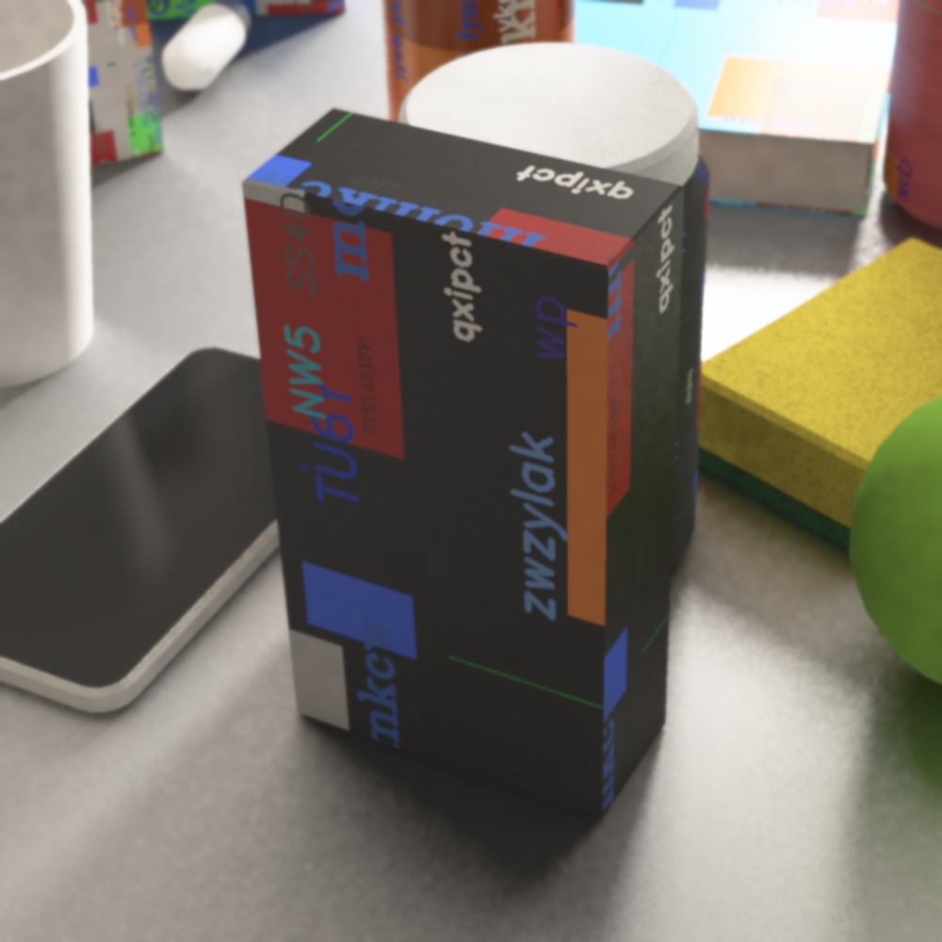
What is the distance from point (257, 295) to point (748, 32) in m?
0.382

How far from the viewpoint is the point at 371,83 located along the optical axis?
2.778 ft

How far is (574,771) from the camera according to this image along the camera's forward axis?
51.5 cm

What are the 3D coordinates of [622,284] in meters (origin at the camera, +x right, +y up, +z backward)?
(0.031, 0.038, -0.437)

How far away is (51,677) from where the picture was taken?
557 millimetres

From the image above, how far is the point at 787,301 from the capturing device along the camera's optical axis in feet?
2.323

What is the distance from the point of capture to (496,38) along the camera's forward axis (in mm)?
639

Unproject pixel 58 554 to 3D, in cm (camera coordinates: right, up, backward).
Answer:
(-11.5, -2.3, -59.8)

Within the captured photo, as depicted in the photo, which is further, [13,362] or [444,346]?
[13,362]

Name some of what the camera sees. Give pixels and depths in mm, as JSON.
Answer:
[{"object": "sponge", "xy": [825, 387], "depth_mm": 612}, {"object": "plug", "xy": [205, 44], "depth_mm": 835}]

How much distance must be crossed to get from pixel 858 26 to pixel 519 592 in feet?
1.296

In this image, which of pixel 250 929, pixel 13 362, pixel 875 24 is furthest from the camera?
pixel 875 24

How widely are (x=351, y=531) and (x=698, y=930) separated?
122 millimetres

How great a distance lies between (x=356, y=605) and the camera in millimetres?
520

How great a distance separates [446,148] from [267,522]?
0.555 feet

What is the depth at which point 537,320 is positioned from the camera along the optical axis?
0.444 metres

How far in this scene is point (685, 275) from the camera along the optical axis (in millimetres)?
535

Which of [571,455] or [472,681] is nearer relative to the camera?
[571,455]
